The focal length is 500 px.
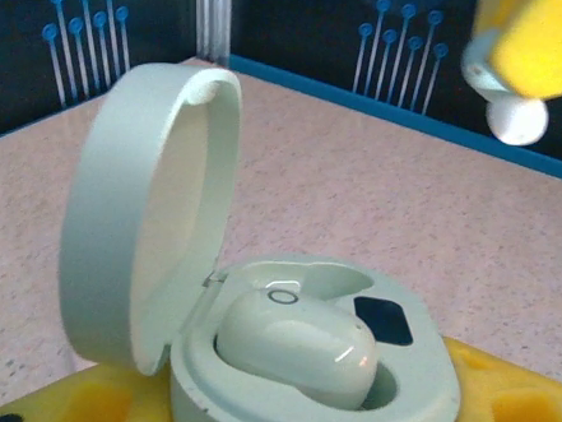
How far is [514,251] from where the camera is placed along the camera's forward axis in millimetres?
457

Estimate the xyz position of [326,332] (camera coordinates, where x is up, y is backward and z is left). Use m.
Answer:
(-0.015, -0.061, -0.006)

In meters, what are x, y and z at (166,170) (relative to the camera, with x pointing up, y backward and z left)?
(0.006, -0.076, 0.017)

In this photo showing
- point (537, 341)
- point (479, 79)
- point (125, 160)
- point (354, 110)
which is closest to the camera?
point (125, 160)

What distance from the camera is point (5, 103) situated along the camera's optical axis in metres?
0.567

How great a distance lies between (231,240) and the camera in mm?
441

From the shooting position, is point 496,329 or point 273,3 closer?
point 496,329

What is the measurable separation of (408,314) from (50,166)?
504 mm

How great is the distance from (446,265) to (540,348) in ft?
0.329

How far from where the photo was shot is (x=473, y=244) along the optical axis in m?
0.461

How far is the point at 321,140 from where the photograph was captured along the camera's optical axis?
0.595m

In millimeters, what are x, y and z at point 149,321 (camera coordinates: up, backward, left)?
(-14, -65, 17)

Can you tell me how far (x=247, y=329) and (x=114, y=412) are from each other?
25 millimetres

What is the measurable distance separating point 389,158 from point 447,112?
16.3cm

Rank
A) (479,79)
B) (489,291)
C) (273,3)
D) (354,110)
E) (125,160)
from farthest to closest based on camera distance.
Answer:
(273,3)
(354,110)
(489,291)
(479,79)
(125,160)

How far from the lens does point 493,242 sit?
18.30 inches

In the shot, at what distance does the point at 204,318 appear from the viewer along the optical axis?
2.80 inches

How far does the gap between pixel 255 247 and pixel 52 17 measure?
0.377 m

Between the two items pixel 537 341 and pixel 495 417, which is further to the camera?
pixel 537 341

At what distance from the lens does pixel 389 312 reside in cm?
8.0

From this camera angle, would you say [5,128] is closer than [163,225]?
No

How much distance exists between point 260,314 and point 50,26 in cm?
61.8

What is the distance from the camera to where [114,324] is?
0.173ft
